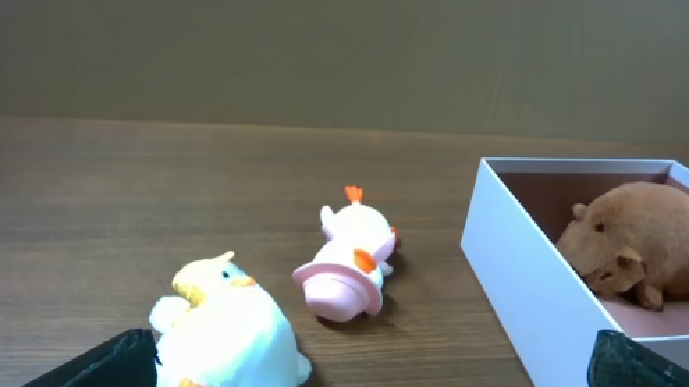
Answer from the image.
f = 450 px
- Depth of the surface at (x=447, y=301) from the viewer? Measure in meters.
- ~0.349 m.
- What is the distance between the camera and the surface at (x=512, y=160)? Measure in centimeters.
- ~36.2 cm.
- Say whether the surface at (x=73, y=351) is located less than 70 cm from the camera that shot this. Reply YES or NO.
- YES.
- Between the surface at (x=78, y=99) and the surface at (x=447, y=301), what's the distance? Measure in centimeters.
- ~52.5 cm.
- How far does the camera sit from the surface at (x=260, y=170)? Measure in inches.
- ~20.2 in.
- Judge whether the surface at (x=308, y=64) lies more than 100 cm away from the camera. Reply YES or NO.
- NO.
